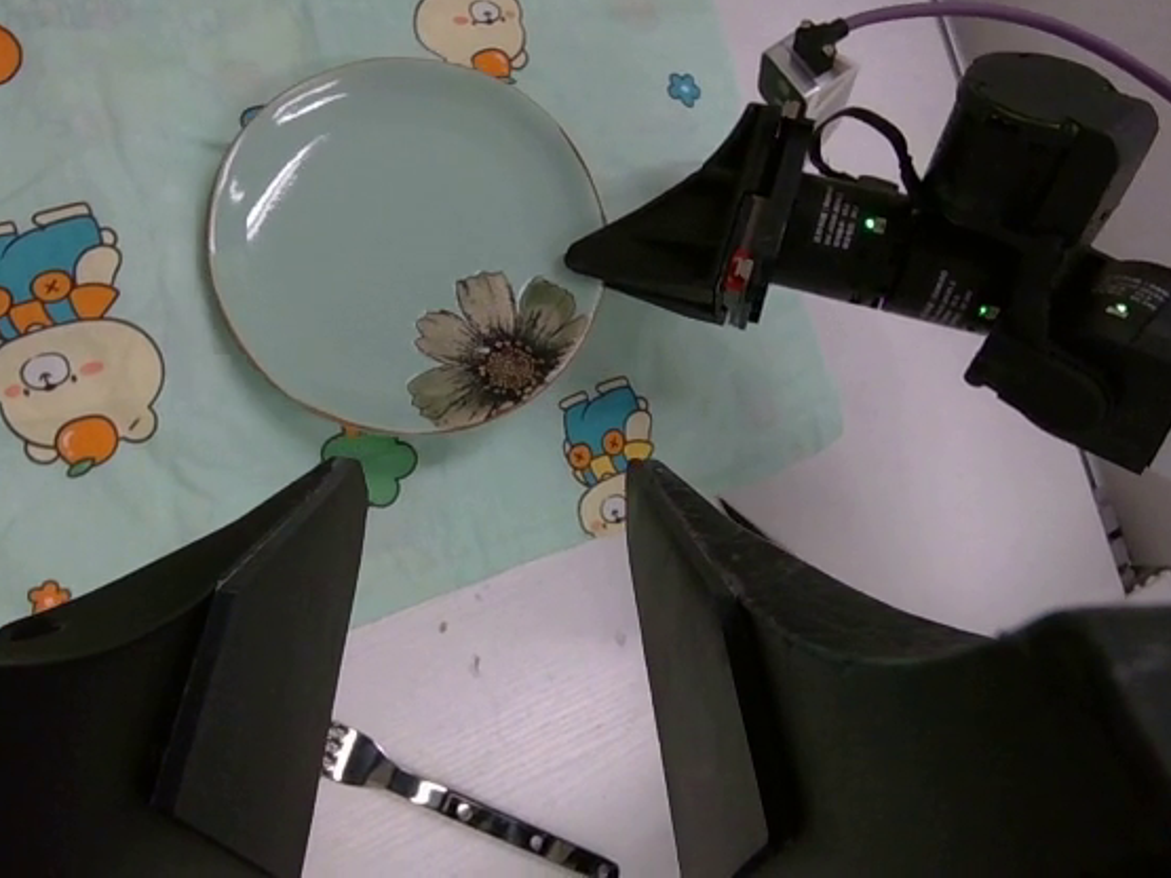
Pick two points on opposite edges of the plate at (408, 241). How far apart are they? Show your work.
Real size ~ 21.1 cm
Opposite edges: (399, 435), (409, 60)
Size in pixels = sqrt((409 - 399)**2 + (435 - 60)**2) = 375 px
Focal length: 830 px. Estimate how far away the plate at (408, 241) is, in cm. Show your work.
Distance = focal length * real size / size in pixels = 830 * 21.1 / 375 = 46.7 cm
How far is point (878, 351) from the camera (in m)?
0.602
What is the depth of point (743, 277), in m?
0.381
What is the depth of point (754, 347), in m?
0.550
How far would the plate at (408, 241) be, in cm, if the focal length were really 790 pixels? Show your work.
Distance = focal length * real size / size in pixels = 790 * 21.1 / 375 = 44.5 cm
